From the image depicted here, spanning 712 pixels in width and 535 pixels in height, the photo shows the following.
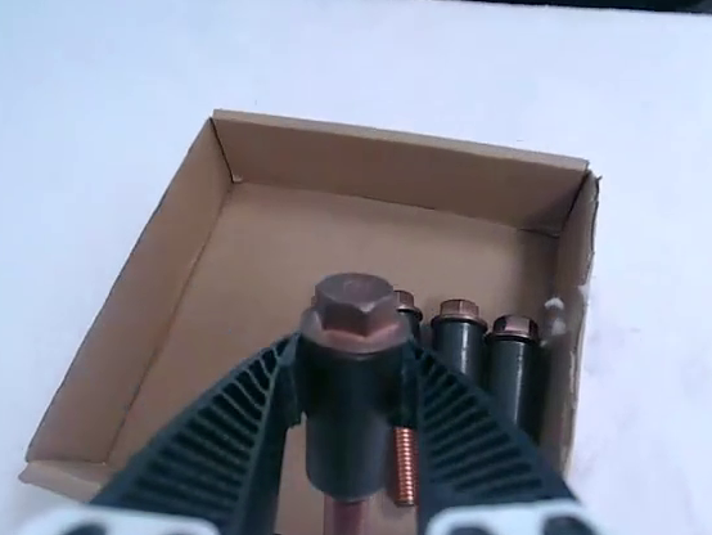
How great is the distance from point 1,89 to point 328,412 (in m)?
0.338

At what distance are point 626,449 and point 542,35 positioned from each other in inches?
8.90

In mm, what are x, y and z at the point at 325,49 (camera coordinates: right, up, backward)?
(-17, 126, -336)

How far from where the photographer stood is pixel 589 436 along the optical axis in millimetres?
205

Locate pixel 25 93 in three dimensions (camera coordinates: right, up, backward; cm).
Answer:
(-19.5, 10.3, -34.6)

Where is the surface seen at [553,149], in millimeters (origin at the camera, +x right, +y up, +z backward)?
(94, 56, -276)

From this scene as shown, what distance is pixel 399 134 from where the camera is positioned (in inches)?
8.97

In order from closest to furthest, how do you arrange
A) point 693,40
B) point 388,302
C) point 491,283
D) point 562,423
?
point 388,302 → point 562,423 → point 491,283 → point 693,40

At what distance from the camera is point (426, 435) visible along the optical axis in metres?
0.098

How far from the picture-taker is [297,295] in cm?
24.6

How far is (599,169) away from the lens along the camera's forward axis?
26.7cm

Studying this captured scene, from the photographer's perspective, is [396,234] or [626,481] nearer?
[626,481]

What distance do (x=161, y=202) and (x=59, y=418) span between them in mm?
86

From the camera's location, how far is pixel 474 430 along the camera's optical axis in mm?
97

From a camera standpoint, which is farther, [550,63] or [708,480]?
[550,63]

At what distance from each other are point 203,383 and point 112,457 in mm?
41

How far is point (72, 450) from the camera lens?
0.656 ft

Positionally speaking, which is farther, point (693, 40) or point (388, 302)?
point (693, 40)

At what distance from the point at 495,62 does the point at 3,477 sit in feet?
0.978

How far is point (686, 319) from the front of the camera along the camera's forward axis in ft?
0.734

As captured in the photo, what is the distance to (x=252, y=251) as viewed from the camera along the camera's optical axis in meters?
0.259

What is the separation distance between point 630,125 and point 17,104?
13.23 inches

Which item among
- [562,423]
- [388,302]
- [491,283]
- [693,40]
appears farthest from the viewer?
[693,40]
